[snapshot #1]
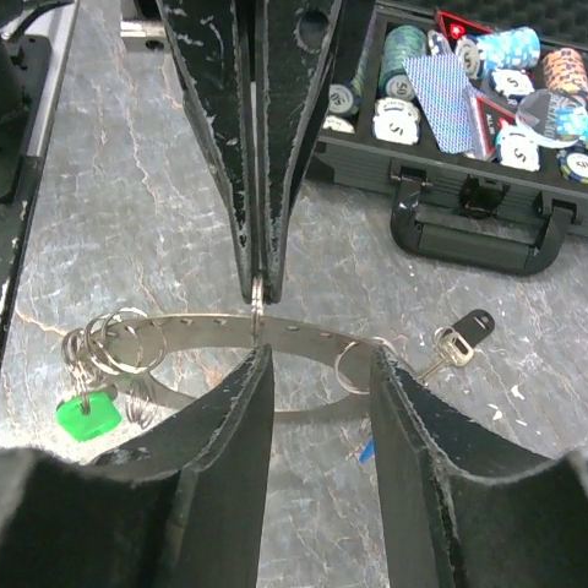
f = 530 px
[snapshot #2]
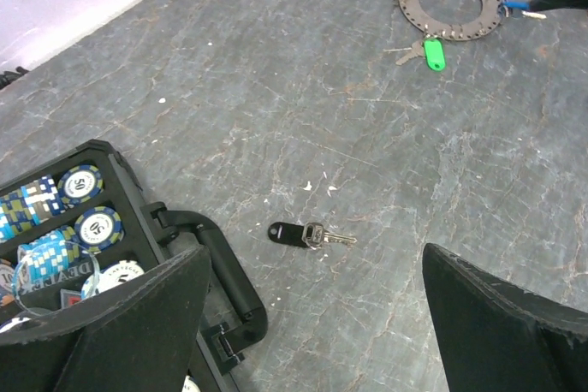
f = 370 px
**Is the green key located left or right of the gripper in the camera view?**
right

